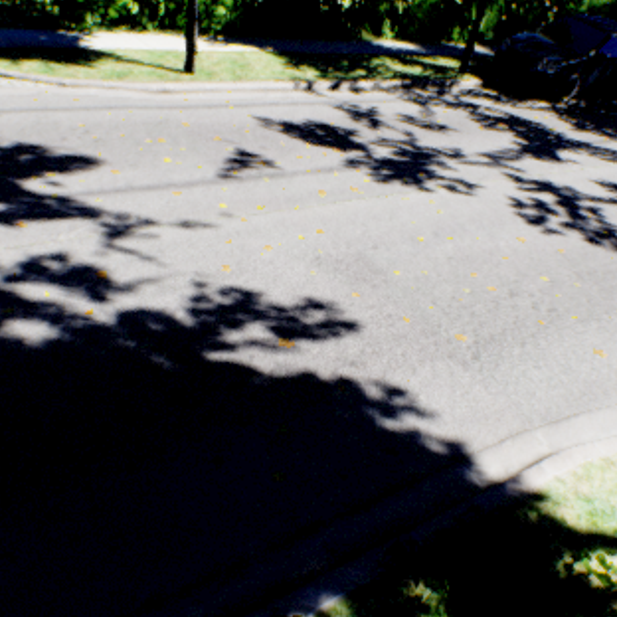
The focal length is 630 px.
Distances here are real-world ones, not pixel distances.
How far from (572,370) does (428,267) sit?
200 cm

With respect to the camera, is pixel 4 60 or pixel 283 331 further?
pixel 4 60

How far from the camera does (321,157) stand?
31.3 ft

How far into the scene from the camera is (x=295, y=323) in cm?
598

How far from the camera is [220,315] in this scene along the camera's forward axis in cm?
590

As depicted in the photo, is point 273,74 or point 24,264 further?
point 273,74

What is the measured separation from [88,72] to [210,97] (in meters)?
2.03

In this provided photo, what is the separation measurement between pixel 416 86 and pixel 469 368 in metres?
9.65

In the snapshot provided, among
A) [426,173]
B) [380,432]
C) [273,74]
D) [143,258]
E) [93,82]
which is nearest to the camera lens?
[380,432]

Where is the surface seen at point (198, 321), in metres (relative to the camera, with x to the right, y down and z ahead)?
(-0.99, 0.11, 5.77)

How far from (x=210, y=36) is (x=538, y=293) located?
10.2 metres

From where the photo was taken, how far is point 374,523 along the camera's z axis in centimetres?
427

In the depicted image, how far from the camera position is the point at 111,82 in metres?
10.5

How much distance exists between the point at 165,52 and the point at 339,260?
24.9 ft

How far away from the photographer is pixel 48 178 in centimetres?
754

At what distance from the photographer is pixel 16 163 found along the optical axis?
7.74m

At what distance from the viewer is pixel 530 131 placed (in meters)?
12.5

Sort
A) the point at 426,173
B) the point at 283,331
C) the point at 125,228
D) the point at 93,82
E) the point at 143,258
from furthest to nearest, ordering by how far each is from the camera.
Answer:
the point at 93,82
the point at 426,173
the point at 125,228
the point at 143,258
the point at 283,331

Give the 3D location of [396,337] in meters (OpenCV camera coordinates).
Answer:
(0.85, 0.27, 6.06)

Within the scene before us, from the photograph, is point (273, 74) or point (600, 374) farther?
point (273, 74)

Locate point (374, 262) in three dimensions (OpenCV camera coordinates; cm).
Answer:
(76, -53, 717)

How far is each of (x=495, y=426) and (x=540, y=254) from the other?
11.5 ft

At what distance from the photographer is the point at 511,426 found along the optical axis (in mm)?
5279
